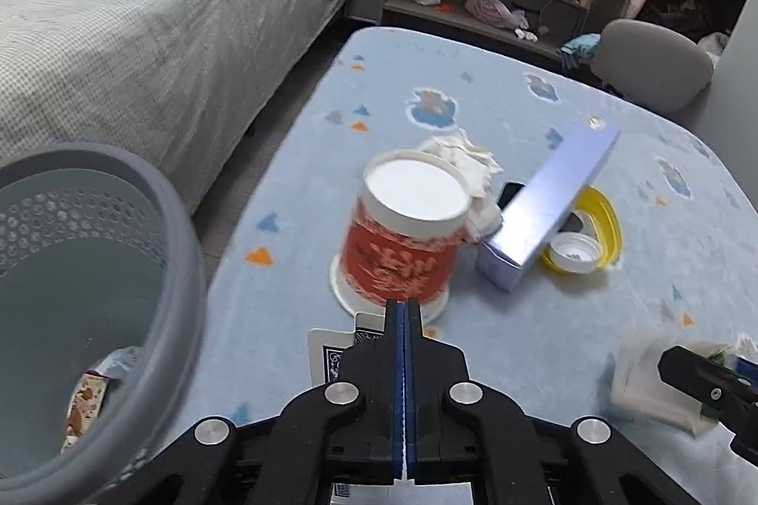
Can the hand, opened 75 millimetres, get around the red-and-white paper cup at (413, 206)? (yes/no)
yes
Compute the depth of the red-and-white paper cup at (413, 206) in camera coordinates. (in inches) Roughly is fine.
7 inches
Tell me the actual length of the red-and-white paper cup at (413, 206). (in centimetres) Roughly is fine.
9 centimetres
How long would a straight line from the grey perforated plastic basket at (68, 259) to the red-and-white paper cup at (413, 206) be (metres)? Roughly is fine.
0.32 metres
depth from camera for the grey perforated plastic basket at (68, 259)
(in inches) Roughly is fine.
11 inches
